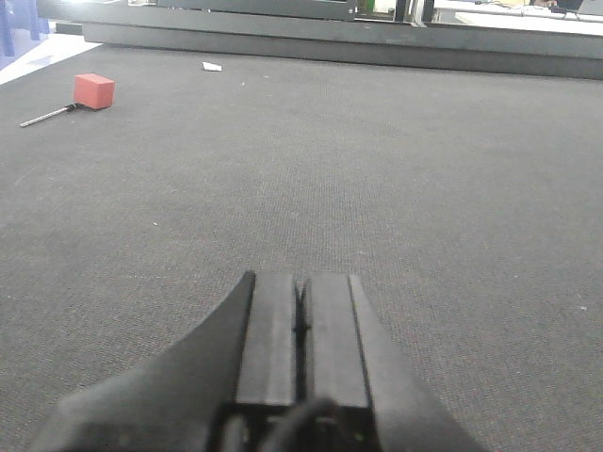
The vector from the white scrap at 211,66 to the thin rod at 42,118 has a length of 38.5 centimetres.
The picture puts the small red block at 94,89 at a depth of 58.2 centimetres.
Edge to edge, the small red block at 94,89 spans 4.8 centimetres.
